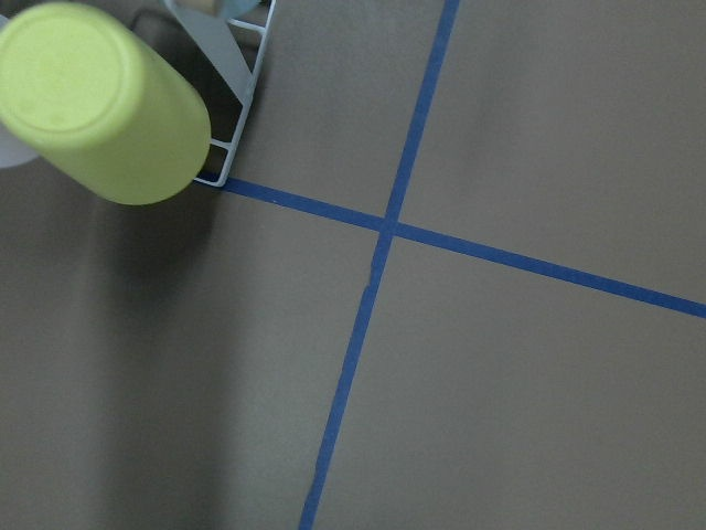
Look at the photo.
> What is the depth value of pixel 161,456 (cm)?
36.1 centimeters
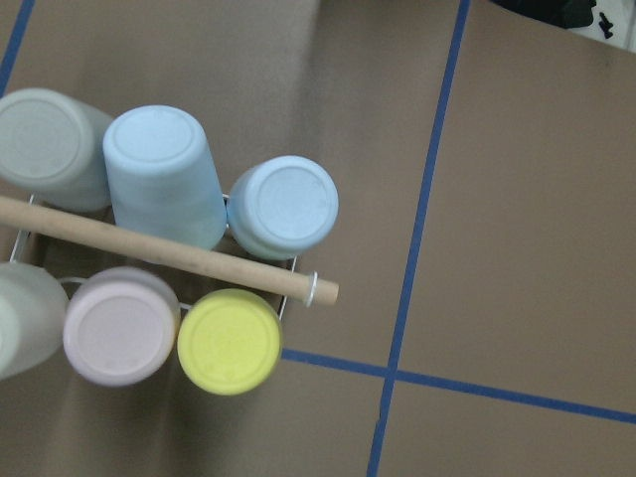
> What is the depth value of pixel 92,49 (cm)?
40.9 centimeters
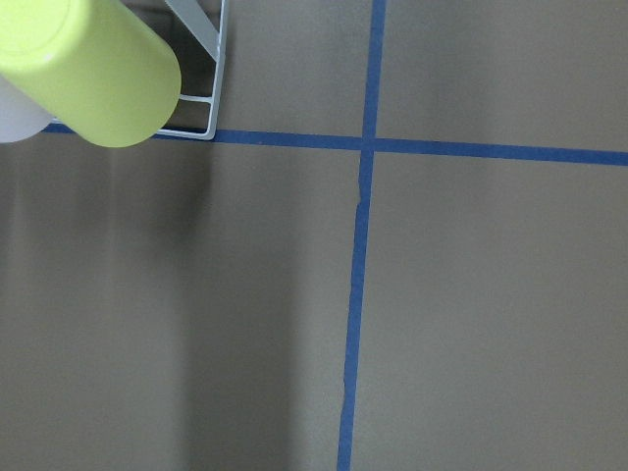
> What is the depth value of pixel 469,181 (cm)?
33.3 centimeters
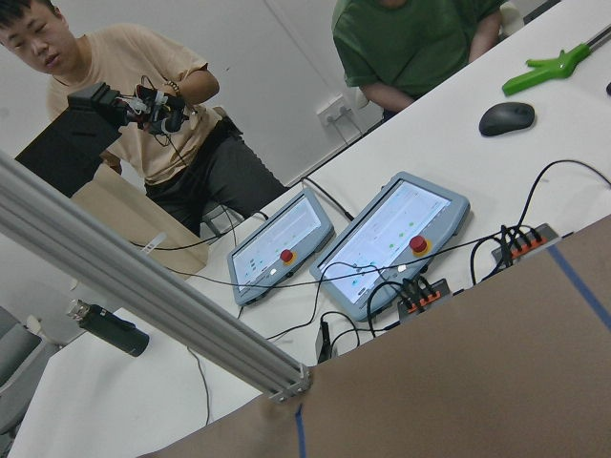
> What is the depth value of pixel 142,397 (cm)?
108.6 centimeters
